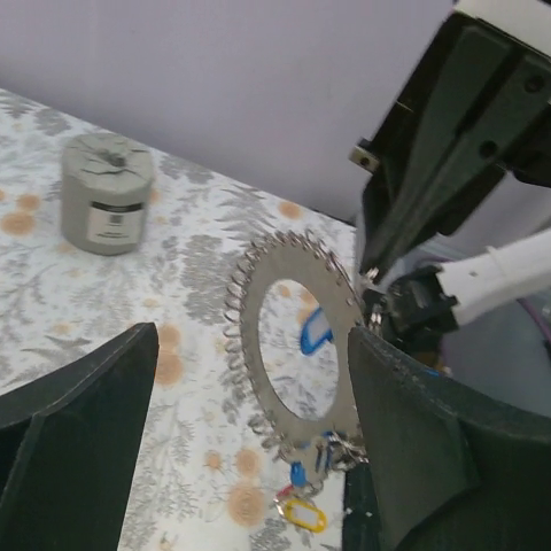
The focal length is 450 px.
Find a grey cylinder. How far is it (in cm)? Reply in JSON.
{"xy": [107, 167], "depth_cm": 51.6}
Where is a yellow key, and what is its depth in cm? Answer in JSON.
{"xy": [301, 513], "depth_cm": 46.9}
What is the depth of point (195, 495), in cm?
44.8
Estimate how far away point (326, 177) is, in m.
0.773
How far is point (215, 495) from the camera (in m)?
0.454
